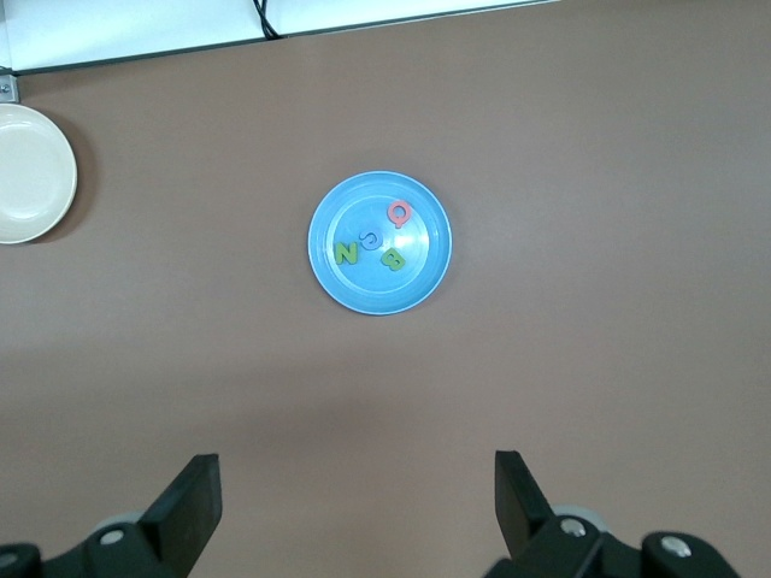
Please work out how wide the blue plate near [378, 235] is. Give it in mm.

197

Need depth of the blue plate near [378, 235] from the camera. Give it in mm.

659

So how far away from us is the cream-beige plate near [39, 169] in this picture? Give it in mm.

677

